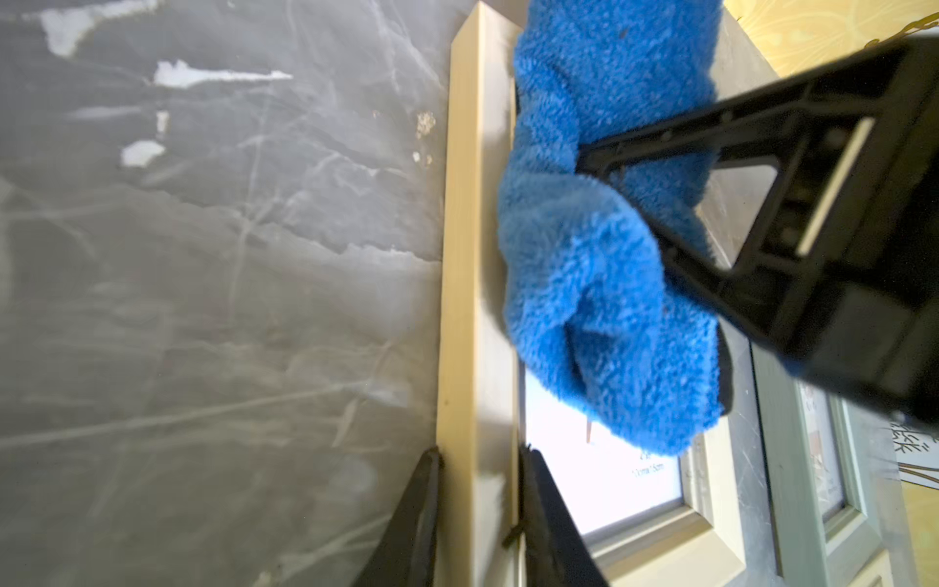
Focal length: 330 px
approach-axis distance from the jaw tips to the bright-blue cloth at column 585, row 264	0.007 m
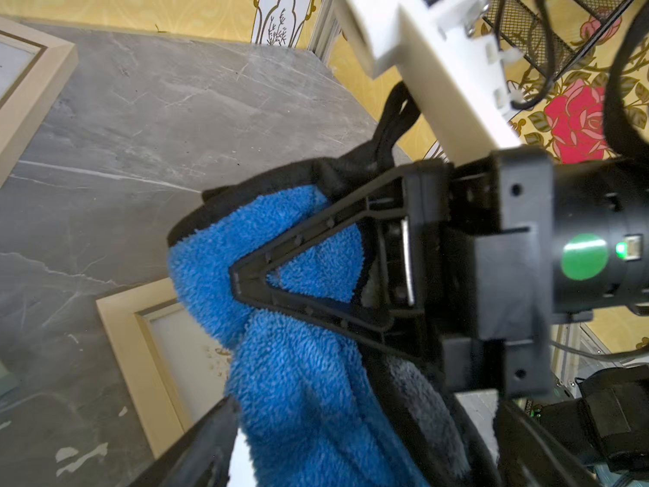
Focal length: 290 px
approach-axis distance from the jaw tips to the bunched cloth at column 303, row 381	0.009 m
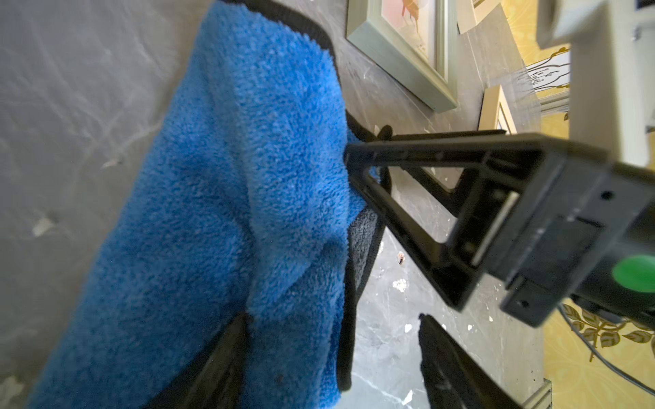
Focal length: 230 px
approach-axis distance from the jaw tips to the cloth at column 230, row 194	0.025 m
